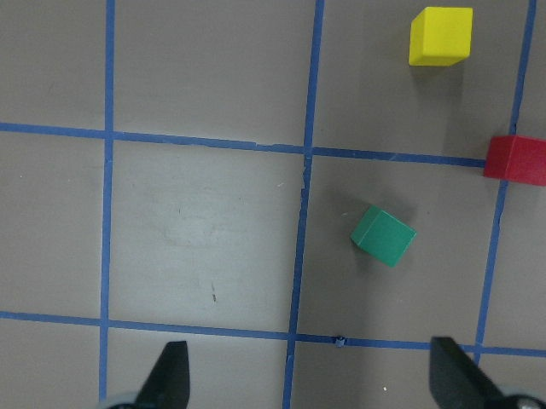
1. After going 5.1 inches forward, am I still short of the red block at <516, 157>? (Y/N)
Y.
2. Shift needed to aim at the red block at <516, 157>, excluding any forward motion? In inches, please. Answer in a sentence.
Getting the TCP in line with the red block at <516, 157> takes 9.7 inches right and 3.1 inches up.
